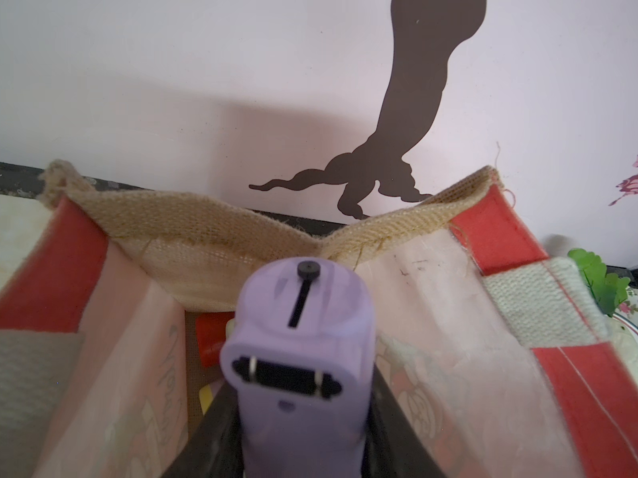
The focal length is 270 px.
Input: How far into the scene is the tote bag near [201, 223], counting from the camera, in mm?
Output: ~87 mm
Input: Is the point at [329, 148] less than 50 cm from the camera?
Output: yes
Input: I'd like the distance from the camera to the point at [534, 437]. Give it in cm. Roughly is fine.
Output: ~15 cm
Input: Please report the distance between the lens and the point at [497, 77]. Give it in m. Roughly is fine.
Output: ~0.22 m
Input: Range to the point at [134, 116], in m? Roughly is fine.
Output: ~0.23 m
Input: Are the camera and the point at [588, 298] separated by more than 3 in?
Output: yes
